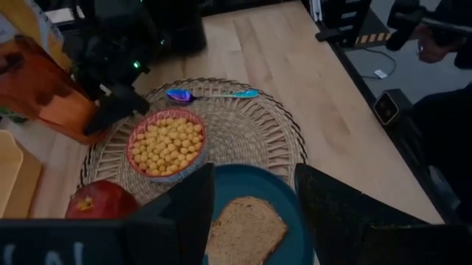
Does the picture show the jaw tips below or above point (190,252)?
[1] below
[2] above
[2] above
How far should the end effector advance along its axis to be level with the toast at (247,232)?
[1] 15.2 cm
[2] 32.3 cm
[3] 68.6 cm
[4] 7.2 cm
[1] 15.2 cm
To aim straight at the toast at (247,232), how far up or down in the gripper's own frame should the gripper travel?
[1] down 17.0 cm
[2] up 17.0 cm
[1] down 17.0 cm
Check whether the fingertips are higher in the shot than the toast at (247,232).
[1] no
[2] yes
[2] yes
